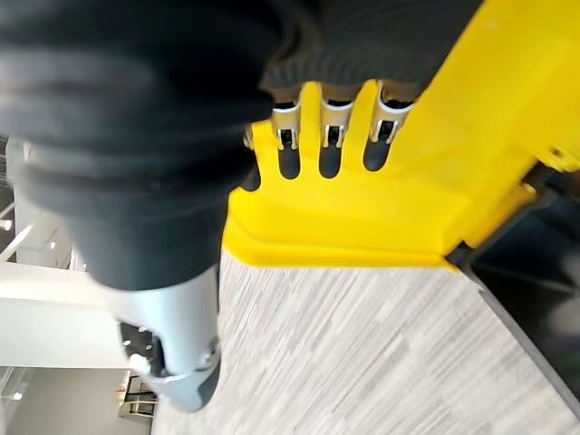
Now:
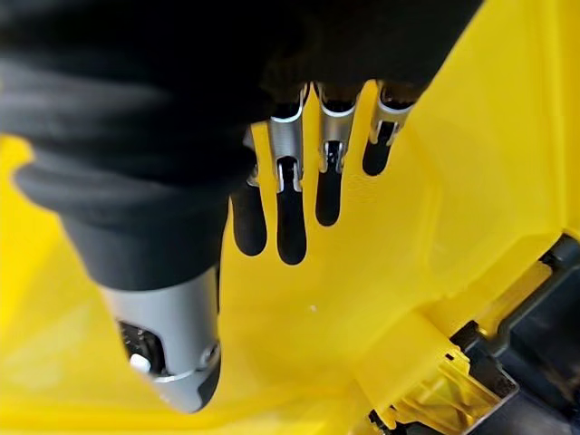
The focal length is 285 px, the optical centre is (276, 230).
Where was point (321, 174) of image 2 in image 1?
moved
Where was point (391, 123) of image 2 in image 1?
on the gripper
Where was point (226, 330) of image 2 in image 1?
hidden
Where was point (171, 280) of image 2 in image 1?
on the gripper
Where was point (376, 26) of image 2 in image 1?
on the gripper
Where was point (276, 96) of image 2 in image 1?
on the gripper
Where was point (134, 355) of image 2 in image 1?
on the gripper
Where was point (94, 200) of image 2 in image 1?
on the gripper
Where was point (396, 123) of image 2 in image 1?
on the gripper
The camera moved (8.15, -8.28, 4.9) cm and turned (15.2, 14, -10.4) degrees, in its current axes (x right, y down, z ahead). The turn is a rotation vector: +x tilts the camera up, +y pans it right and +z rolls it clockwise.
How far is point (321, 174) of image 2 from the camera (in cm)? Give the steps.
Match in image 1: it moved, so can't triangulate
Depth by eye ≈ 14.5 cm
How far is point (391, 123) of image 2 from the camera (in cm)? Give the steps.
Match in image 1: it moves with the camera, so can't triangulate
Depth by eye ≈ 12.5 cm
